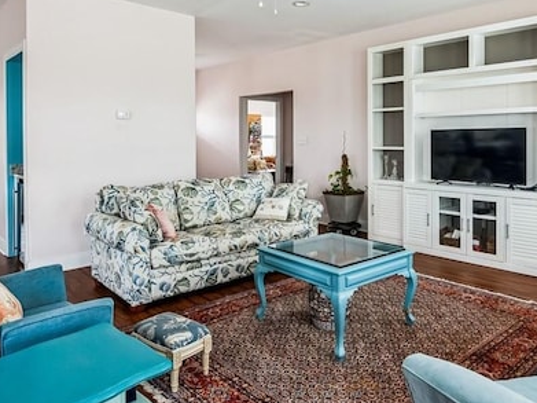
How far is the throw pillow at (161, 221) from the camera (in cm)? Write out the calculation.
Edge pixels: (152, 203), (173, 240)
True size ~ 36.6 cm
Size in pixels = sqrt((173 - 152)**2 + (240 - 203)**2) = 43 px
Focal length ~ 450 px
Depth = focal length * true size / size in pixels = 450 * 36.6 / 43 = 383.0 cm
